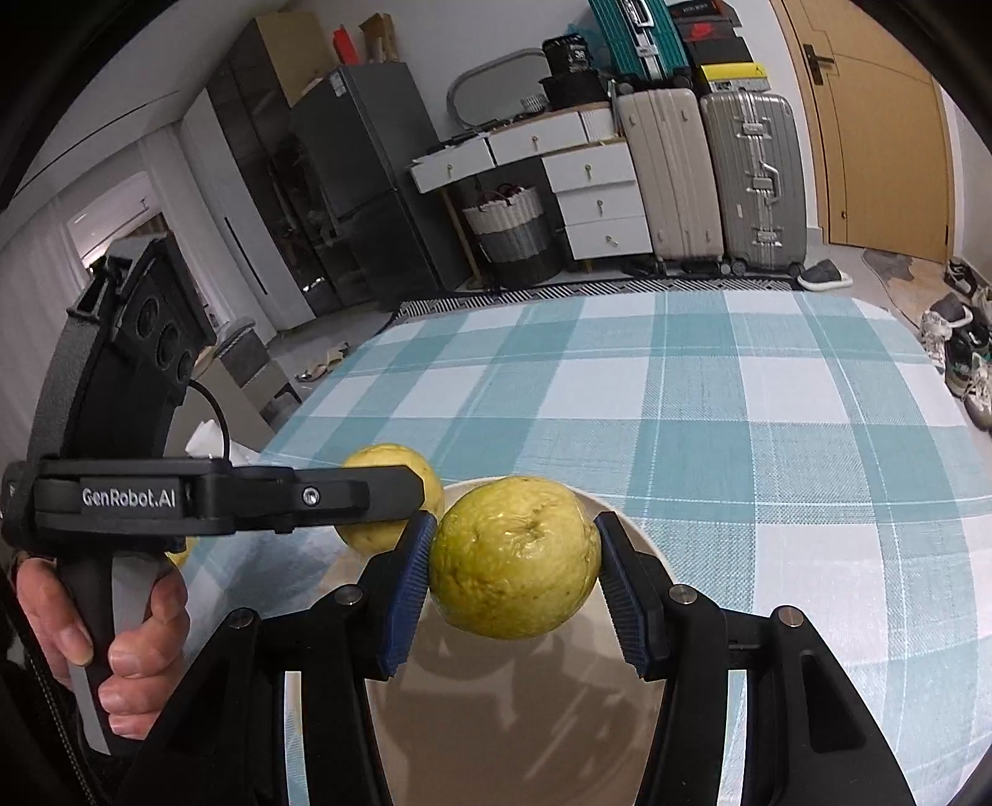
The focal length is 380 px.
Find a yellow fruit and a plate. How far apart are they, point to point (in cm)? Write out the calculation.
Yellow fruit: pixel (514, 552), depth ≈ 8.9 cm
Plate: pixel (549, 720), depth ≈ 12.7 cm
Difference across the image ≈ 9.5 cm
Depth difference = 12.7 − 8.9 = 3.8 cm
Straight-line distance = √(difference across the image² + depth difference²) = √(9.5² + 3.8²) = 10.2 cm
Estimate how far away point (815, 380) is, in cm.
21.0
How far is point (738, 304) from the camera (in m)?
0.305
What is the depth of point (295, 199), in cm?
179.7
